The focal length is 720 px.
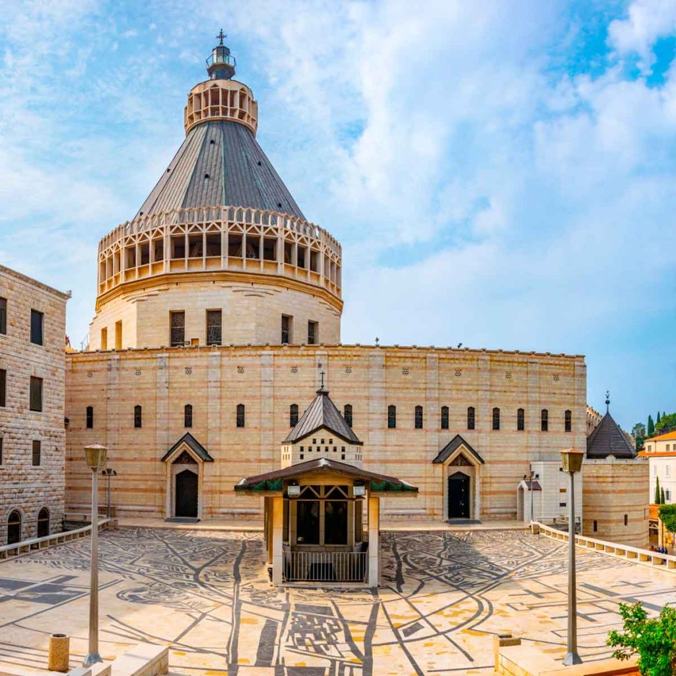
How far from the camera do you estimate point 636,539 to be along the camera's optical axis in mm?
45281

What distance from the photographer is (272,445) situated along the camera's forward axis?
139ft

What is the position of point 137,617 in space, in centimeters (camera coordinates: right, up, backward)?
(-563, -785, -2017)

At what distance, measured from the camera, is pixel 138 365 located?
4425 cm

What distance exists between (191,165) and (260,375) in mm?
19846

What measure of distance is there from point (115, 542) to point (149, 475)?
952cm

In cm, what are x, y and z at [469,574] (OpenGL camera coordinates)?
(501, -902, -2744)

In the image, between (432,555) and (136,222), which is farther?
(136,222)

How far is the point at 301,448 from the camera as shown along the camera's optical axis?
90.0 feet

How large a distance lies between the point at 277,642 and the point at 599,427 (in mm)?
35461

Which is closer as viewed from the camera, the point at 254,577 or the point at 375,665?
the point at 375,665

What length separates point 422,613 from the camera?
21.2 meters

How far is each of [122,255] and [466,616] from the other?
3826 cm

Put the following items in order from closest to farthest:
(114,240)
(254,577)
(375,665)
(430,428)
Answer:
(375,665) → (254,577) → (430,428) → (114,240)

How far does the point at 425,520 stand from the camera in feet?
140

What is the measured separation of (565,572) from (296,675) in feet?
50.4

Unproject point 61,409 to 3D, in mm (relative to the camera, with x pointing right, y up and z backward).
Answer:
(-14631, -3784, -37938)

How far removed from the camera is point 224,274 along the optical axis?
48.4 meters

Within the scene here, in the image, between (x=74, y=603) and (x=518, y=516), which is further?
(x=518, y=516)

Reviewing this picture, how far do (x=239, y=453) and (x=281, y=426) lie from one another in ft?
9.80

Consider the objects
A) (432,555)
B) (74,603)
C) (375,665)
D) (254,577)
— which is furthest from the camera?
(432,555)

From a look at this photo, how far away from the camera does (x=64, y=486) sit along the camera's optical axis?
38844mm

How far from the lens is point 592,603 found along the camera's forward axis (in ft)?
73.2
